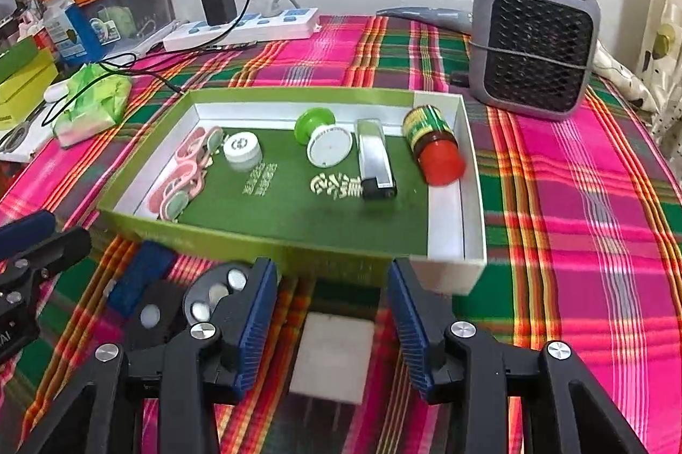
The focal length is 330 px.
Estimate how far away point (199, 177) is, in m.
0.235
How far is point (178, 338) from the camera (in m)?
0.072
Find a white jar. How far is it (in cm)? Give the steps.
Pixel: (243, 151)
Endpoints: (226, 158), (260, 145)
Span in the image = sqrt((260 - 226)**2 + (158 - 145)**2) = 36 px
Physical span ~ 2.7 cm
Depth = focal length * physical span / span in the image = 330 * 2.7 / 36 = 24.8 cm
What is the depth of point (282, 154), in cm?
25.4
